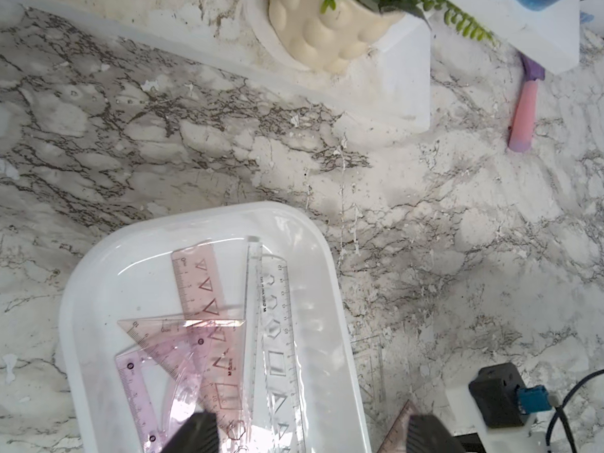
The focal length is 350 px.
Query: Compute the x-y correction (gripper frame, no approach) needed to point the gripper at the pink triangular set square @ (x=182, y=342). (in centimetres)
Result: 9.4 centimetres to the left, then 9.2 centimetres down.
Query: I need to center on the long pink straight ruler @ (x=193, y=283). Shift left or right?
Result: Left.
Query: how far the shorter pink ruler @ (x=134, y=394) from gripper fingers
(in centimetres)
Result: Roughly 19.3 centimetres.
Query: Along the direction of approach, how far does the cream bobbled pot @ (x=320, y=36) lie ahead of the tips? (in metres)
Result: Roughly 0.238 metres.
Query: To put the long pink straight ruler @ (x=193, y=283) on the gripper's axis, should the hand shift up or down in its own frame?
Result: Down.
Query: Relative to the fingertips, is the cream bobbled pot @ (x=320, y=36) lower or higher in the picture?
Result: Higher.
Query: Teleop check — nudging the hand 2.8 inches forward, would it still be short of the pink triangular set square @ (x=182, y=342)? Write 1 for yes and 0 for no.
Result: 1
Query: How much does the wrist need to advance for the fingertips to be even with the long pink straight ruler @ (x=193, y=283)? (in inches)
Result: Roughly 6.1 inches.
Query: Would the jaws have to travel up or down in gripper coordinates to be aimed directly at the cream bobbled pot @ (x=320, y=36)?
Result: Up.
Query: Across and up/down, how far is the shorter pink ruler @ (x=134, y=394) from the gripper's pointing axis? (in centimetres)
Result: 12.1 centimetres to the left, then 11.0 centimetres down.
